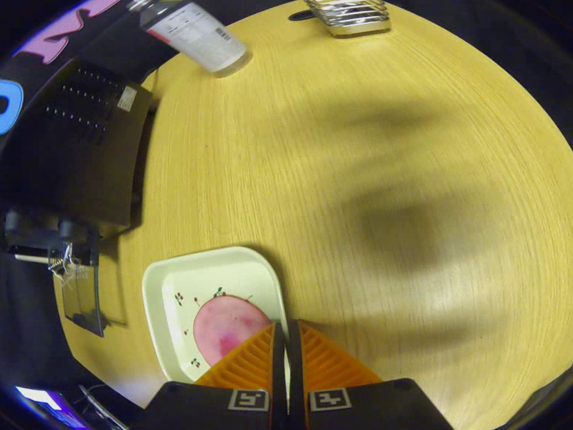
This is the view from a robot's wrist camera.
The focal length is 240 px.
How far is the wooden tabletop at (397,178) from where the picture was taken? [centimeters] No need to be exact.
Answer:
13
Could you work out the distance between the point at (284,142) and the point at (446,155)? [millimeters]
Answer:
110
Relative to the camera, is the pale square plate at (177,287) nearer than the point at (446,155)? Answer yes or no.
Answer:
No
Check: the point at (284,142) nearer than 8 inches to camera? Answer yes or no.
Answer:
Yes
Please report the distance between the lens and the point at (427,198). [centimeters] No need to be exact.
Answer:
12
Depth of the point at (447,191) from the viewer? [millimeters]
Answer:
112
